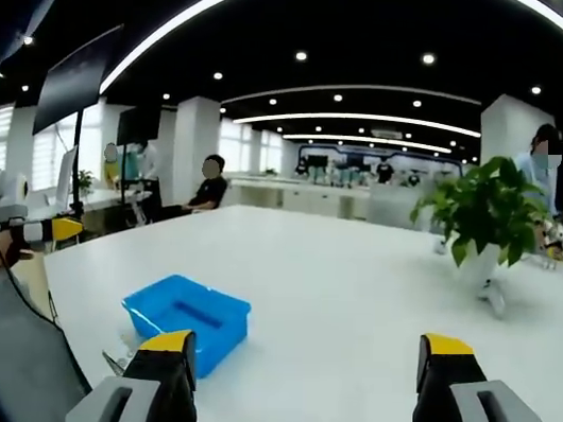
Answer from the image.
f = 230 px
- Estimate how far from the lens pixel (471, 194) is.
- around 35.1cm
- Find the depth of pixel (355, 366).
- around 22.5cm
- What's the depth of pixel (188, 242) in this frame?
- around 67.0cm
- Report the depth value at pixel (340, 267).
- around 53.9cm
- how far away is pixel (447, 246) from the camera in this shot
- around 69.8cm
